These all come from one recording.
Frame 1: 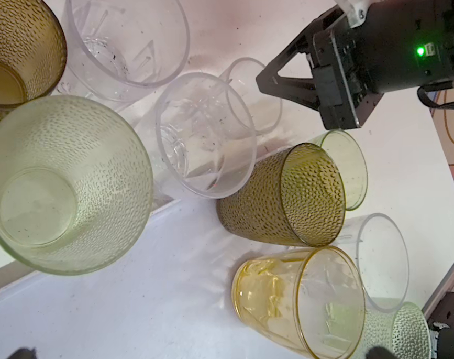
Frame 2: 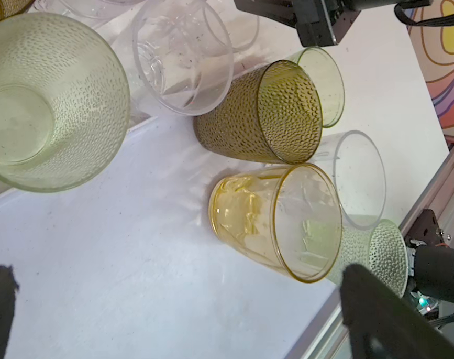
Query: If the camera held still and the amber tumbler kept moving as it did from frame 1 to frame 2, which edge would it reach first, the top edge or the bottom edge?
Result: The top edge.
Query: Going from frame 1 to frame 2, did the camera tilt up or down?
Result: Down.
